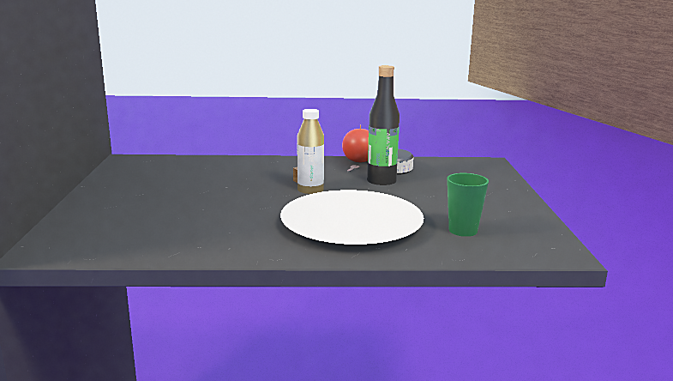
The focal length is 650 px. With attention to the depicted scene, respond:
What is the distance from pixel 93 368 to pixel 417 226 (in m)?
0.780

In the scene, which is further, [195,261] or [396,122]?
[396,122]

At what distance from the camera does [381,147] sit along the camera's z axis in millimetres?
1268

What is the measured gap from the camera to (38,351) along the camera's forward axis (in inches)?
43.03

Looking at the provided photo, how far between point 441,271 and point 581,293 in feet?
5.619

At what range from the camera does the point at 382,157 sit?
1.275m

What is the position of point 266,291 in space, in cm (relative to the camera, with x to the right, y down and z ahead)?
(-26.4, 37.9, 243.6)

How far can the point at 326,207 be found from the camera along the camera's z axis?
116.0 cm

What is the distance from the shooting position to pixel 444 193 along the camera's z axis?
1256mm

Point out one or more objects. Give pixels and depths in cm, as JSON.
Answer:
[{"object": "plate", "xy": [351, 217], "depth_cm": 112.3}, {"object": "bottle", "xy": [310, 154], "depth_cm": 121.5}, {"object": "cup", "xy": [465, 202], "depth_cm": 103.6}]

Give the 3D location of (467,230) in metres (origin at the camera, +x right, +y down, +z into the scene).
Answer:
(0.215, 0.065, 1.058)

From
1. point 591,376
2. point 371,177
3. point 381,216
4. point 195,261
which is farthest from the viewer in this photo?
point 591,376

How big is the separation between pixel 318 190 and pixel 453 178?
0.937ft

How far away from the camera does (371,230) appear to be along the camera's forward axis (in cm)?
107.1

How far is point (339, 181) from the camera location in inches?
51.69

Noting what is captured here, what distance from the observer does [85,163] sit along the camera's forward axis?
1.309m

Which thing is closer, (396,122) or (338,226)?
(338,226)

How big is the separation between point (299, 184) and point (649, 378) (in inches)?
54.11
